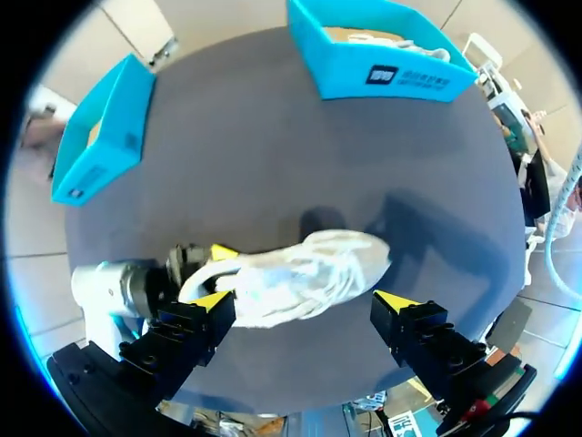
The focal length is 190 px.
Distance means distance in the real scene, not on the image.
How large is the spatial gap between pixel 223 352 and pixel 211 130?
1.393 feet

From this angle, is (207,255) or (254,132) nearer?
(207,255)

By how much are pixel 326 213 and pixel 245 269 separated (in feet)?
0.509

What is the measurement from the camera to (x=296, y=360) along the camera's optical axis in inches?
11.35

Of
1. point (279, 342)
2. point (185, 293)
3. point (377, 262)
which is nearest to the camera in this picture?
point (185, 293)

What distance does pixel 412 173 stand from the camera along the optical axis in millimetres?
306

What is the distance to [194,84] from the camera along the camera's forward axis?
0.303 meters

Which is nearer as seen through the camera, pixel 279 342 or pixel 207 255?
pixel 207 255

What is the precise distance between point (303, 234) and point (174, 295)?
0.735 ft

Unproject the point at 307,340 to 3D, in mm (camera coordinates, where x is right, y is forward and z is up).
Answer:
(7, 291, -204)

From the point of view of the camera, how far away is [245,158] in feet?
0.981

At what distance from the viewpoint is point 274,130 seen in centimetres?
30.2

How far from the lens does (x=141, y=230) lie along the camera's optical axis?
28.8cm

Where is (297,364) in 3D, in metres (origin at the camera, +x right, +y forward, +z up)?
(-0.011, 0.288, -0.262)

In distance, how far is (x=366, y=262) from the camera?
0.230 meters

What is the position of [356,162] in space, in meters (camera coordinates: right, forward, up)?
(0.090, 0.304, 0.104)

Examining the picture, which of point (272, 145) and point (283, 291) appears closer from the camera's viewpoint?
point (283, 291)

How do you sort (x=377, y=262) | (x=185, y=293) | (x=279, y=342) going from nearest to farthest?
(x=185, y=293) < (x=377, y=262) < (x=279, y=342)

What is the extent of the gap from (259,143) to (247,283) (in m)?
0.228

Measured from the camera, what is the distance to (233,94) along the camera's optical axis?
30.4cm

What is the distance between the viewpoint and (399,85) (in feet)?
0.873

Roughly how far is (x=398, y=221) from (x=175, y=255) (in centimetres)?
36.0

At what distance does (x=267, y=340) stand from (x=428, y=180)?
421 mm
